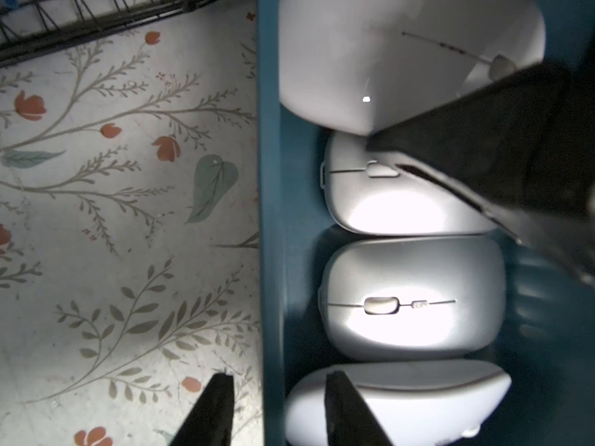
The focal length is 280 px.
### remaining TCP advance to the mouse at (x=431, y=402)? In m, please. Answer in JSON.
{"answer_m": 0.011}

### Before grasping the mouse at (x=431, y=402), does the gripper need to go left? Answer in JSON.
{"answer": false}

